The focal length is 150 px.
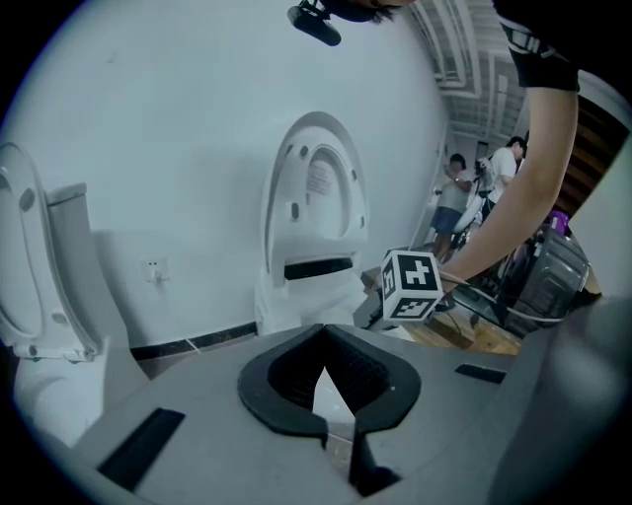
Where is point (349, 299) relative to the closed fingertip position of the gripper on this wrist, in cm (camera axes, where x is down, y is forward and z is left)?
(13.5, 46.1, -10.9)

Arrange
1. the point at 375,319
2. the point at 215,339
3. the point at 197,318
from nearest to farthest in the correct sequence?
the point at 375,319 → the point at 197,318 → the point at 215,339

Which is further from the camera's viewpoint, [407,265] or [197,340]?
[197,340]

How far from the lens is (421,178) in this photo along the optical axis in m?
1.35

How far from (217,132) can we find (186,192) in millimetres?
194

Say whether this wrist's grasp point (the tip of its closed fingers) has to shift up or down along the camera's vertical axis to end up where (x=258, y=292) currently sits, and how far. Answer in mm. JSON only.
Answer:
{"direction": "down", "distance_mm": 76}

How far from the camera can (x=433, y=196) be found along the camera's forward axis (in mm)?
1924

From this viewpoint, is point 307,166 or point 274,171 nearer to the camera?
point 274,171

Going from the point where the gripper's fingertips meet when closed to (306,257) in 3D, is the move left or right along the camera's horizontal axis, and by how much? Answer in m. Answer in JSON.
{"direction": "left", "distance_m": 0.047}

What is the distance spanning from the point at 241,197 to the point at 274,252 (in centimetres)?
24.8

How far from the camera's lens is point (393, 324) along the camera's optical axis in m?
0.24

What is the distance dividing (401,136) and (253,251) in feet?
4.02

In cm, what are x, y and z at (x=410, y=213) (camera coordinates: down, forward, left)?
(-43.8, 151.4, -102.6)

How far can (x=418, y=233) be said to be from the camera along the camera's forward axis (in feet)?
6.74

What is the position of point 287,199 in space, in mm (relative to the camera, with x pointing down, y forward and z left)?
(-128, 348, 77)

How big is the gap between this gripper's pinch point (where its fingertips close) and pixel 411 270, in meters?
0.13

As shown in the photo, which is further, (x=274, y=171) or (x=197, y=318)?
(x=197, y=318)

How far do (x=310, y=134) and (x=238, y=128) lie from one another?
22.1 cm

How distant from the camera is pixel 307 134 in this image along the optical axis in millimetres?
392

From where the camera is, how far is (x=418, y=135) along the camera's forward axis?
38.97 inches

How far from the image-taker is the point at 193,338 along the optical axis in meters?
0.50

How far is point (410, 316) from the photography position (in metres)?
0.19

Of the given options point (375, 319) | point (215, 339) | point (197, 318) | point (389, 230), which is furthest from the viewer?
point (389, 230)

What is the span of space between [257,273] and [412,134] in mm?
1512

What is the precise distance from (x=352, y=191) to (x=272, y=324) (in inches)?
20.25

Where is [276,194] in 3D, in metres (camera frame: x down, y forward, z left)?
(-0.136, 0.333, 0.103)

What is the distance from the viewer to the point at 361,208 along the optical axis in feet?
1.82
